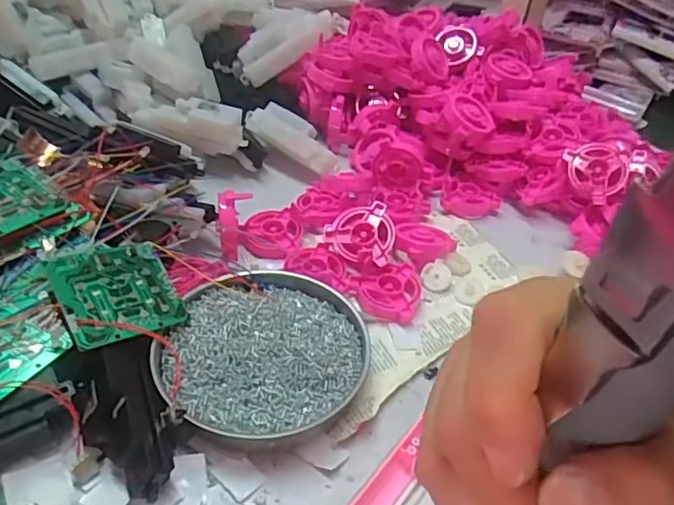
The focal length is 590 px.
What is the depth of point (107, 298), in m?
0.373
